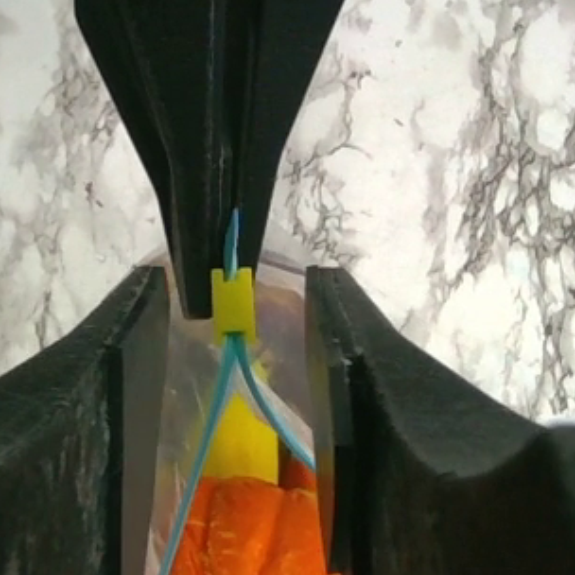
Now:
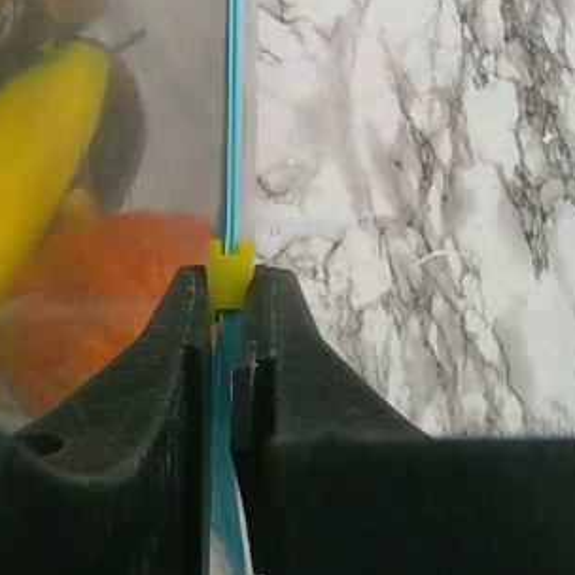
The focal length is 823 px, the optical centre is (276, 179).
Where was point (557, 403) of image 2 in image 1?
out of view
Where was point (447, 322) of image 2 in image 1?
out of view
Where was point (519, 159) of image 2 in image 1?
out of view
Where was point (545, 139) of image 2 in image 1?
out of view
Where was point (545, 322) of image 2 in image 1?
out of view
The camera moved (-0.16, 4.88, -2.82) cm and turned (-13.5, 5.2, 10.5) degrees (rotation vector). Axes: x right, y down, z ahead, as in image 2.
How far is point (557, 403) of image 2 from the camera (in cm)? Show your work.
Match in image 1: out of view, so can't triangulate
Depth by eye ≈ 47.7 cm
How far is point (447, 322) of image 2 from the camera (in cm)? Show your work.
Match in image 1: out of view, so can't triangulate
Depth by eye ≈ 46.3 cm
